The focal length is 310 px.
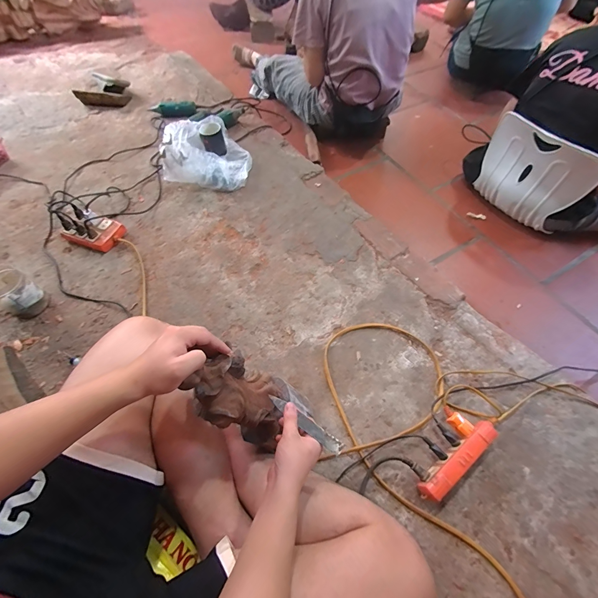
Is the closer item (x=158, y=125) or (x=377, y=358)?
(x=377, y=358)

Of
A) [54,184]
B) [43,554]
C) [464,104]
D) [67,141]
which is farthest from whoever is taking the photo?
[464,104]

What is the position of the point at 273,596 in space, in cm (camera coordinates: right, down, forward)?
(-2.9, 34.3, 35.5)

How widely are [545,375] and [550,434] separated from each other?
134mm

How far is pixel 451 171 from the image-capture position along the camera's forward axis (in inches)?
47.82

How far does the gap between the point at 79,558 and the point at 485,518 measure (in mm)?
673

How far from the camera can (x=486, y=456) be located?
64.5 centimetres

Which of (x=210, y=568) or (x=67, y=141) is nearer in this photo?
(x=210, y=568)

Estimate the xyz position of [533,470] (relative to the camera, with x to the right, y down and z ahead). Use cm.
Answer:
(47.1, 34.5, 61.9)

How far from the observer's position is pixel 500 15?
1.164 m

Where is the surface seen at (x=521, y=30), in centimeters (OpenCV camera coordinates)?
(86.1, -103.7, 119.0)

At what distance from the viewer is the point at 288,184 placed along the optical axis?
3.502 feet

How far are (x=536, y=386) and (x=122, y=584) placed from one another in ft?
2.786

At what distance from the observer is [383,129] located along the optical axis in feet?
4.192

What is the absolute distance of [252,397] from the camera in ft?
1.651

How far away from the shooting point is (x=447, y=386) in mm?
711

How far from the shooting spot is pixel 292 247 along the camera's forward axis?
94.4 cm

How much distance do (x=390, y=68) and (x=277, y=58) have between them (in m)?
0.537

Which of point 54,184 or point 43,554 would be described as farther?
point 54,184

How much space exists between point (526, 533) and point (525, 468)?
0.370 ft

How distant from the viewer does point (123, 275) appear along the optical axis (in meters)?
0.882

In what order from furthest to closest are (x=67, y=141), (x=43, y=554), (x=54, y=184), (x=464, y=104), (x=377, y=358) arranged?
1. (x=464, y=104)
2. (x=67, y=141)
3. (x=54, y=184)
4. (x=377, y=358)
5. (x=43, y=554)

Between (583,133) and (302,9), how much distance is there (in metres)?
0.876
